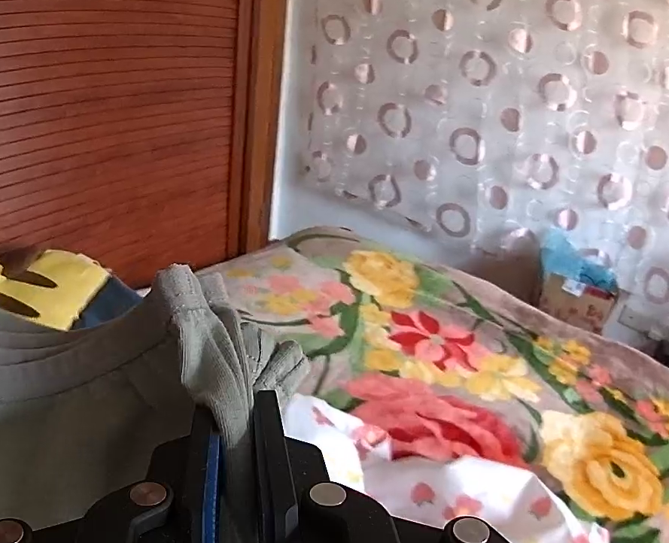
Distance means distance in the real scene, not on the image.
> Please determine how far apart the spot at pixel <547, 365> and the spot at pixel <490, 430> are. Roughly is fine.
It's about 0.30 metres.
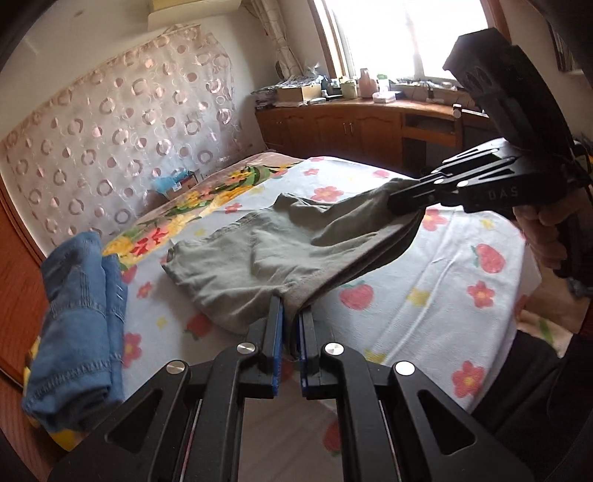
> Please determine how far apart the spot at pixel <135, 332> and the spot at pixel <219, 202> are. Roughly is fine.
It's about 0.88 metres.
